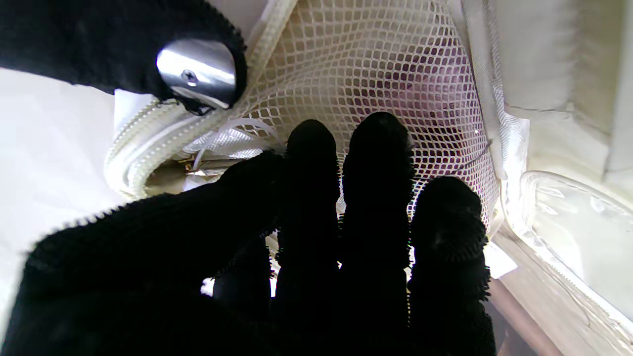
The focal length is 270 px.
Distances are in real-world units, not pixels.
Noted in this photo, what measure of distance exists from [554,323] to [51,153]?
81.5cm

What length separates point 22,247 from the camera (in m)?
0.471

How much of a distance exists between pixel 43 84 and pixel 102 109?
0.380 ft

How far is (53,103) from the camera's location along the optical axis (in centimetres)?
47.2

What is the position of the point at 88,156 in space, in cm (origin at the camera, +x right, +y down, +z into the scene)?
(-38.6, -5.3, 46.7)

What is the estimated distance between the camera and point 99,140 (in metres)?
0.467

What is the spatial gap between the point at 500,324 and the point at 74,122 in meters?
0.803

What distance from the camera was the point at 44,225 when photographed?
0.469 m

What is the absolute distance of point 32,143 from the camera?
0.471 m

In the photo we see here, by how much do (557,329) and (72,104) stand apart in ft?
2.705

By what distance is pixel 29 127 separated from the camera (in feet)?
1.548

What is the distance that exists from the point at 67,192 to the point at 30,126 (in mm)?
139

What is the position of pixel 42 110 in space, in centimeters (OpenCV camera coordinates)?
(-47.5, -13.7, 47.2)

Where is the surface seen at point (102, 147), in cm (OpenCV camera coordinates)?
(-35.9, -7.0, 46.6)

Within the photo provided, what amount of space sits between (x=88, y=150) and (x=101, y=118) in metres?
0.059

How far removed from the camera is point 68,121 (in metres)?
0.471

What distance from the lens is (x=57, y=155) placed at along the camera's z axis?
46.9 cm

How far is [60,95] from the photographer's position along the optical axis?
47.1 cm
